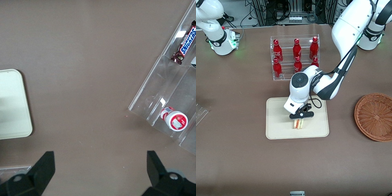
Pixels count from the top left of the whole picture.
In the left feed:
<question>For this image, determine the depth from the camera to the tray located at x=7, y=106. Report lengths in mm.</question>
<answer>I'd say 658 mm.</answer>
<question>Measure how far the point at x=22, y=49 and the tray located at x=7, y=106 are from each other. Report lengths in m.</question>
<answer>Best guess: 0.223 m.</answer>
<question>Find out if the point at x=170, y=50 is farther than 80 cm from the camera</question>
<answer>no</answer>
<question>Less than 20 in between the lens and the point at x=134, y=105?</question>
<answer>no</answer>
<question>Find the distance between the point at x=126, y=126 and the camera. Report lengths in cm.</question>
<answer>I'd say 62.3 cm.</answer>
